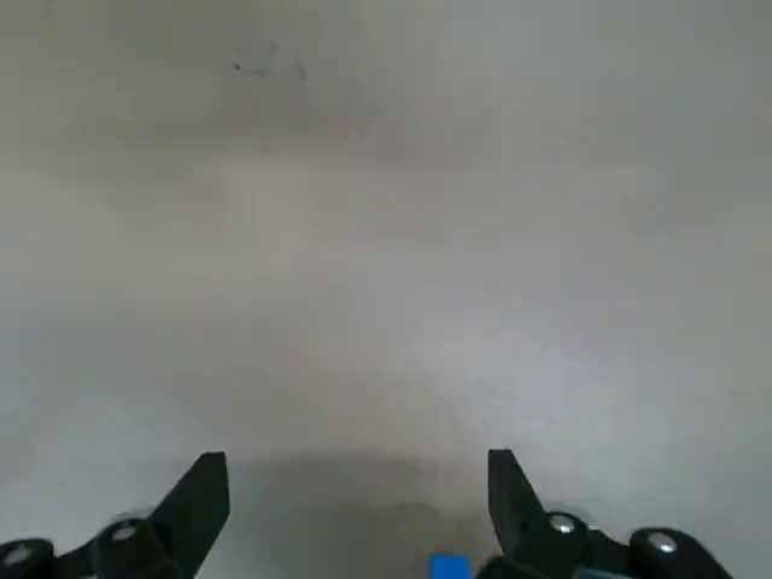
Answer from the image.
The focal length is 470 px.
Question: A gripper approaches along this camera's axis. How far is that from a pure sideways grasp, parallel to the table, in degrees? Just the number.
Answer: 74

